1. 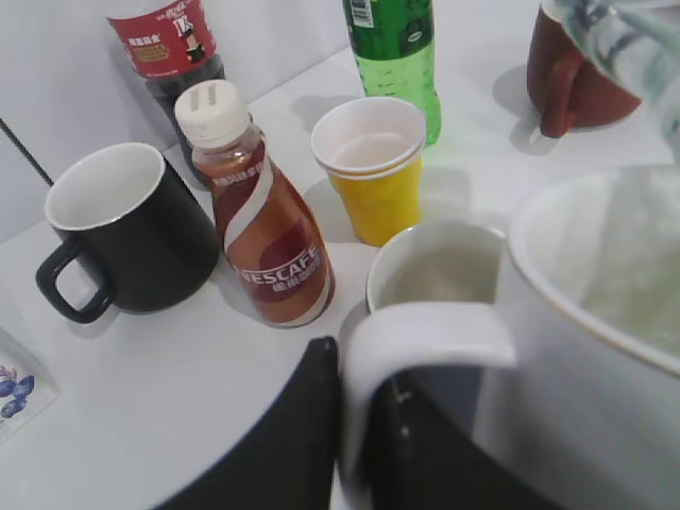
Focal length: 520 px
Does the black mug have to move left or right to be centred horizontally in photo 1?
right
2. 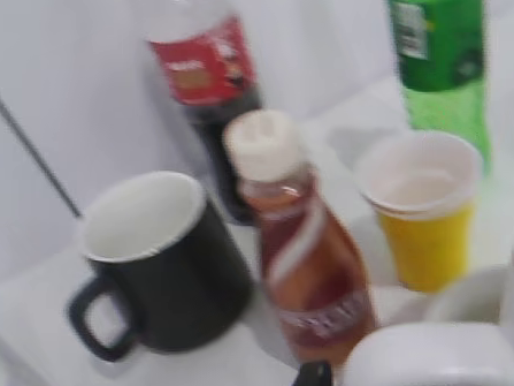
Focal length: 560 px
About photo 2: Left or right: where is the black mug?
left
